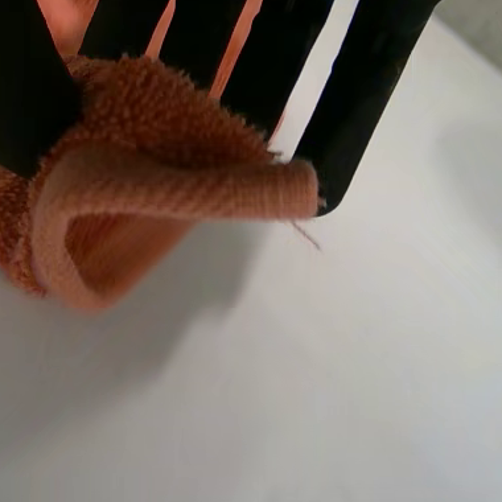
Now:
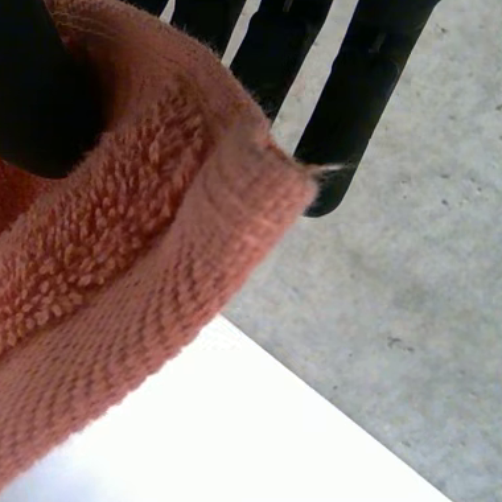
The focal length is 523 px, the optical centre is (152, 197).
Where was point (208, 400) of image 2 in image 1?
[427, 67]
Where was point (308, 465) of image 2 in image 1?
out of view
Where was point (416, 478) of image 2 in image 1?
out of view
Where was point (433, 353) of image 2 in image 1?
out of view
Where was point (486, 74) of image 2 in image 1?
out of view
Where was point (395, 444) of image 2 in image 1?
out of view
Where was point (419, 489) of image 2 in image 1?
out of view
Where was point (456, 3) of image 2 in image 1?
out of view
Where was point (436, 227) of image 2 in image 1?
out of view
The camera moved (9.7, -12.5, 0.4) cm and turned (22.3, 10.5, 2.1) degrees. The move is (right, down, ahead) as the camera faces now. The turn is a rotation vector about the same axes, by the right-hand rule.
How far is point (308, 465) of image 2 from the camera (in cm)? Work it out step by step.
Same point in image 1: out of view, so can't triangulate
Depth ≈ 47.9 cm
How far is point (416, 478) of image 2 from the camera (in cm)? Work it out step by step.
Same point in image 1: out of view, so can't triangulate
Depth ≈ 56.3 cm
